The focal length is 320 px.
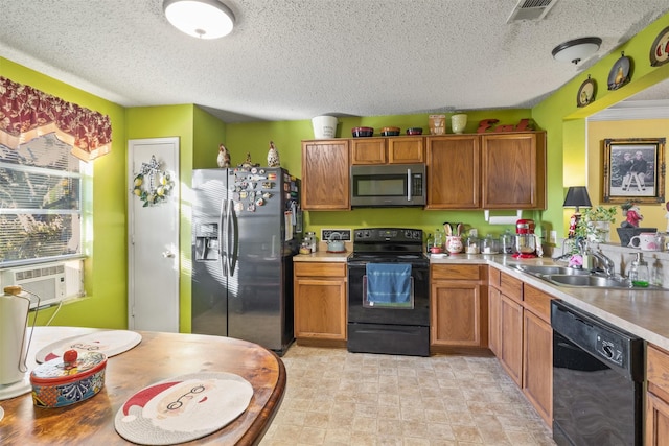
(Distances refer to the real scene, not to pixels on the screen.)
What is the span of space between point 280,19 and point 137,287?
2.91 metres

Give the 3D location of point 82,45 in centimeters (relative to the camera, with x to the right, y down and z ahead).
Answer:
(-166, -117, 211)

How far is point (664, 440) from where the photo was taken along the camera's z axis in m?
1.06

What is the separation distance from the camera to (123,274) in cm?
330

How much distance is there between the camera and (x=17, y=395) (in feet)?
2.74

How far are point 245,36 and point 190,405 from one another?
2031 millimetres

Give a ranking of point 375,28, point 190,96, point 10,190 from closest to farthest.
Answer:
point 375,28 < point 10,190 < point 190,96

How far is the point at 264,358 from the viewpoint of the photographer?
1.08 metres

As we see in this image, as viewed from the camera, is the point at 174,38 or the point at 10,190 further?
the point at 10,190

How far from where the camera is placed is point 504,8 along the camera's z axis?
1.74m

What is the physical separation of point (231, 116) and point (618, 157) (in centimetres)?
380

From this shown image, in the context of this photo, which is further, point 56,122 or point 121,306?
point 121,306

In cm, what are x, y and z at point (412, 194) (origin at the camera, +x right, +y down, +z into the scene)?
(79, -29, 327)

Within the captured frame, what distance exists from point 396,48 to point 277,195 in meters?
1.58

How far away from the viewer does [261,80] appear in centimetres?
266

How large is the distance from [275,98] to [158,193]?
152cm

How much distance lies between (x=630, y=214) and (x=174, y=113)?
153 inches

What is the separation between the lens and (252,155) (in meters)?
3.83

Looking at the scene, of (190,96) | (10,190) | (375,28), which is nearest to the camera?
(375,28)

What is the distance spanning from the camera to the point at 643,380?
1.16m

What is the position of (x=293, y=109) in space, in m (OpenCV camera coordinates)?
(-0.43, -1.19, 3.35)

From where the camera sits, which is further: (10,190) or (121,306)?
(121,306)

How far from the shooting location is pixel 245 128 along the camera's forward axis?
12.7 ft
